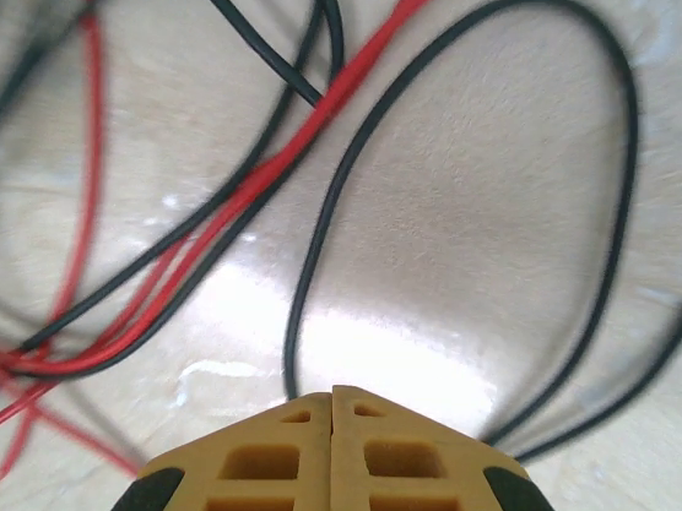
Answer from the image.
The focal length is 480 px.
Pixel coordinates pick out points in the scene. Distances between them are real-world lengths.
Judging from the image, how far is the spot at x=39, y=173 from the spot at x=669, y=86?
0.155m.
Give the depth of the spot at x=254, y=179 relative to the camera.
0.119m.
What's the distance from my viewpoint to the spot at x=519, y=357?
0.128m.
I'm trying to figure out if the spot at x=669, y=86 or the spot at x=0, y=267 is closer to the camera. Which?
The spot at x=669, y=86.
From the camera's point of view, is the spot at x=161, y=184 more than 0.2m away? Reply YES or NO.
NO.
From this vantage point, how far off is the spot at x=57, y=284?
0.136m.
